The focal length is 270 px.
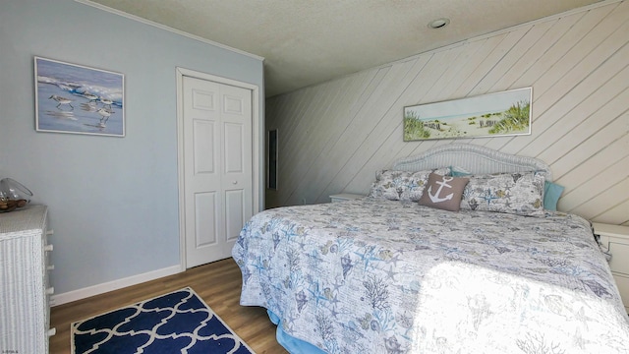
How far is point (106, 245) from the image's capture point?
7.75 ft

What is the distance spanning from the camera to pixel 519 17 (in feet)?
7.75

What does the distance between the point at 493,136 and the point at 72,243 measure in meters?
3.86

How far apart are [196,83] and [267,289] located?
2.27 metres

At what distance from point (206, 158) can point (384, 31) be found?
229 centimetres

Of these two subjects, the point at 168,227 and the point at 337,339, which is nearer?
the point at 337,339

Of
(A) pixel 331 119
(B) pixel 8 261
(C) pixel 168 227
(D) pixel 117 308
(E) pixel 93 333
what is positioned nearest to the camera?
(B) pixel 8 261

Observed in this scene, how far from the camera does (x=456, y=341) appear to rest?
954mm

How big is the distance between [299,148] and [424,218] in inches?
124

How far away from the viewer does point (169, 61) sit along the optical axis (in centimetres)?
267

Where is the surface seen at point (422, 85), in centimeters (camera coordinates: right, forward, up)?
(126, 316, 107)

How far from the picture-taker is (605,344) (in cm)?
73

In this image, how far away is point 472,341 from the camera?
92 centimetres

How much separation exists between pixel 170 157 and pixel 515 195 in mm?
3120

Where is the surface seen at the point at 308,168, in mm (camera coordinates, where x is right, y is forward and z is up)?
(-111, 4680, 145)

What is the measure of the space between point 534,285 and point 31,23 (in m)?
3.38

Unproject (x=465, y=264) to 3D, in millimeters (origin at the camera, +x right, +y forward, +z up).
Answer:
(591, 1060, -341)

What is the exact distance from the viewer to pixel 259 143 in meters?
3.41

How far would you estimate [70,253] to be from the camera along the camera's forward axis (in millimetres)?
2193

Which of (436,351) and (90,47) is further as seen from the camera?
(90,47)

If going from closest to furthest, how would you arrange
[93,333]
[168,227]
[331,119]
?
[93,333]
[168,227]
[331,119]

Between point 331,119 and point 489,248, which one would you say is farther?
point 331,119

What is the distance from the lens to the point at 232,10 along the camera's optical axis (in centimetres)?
231
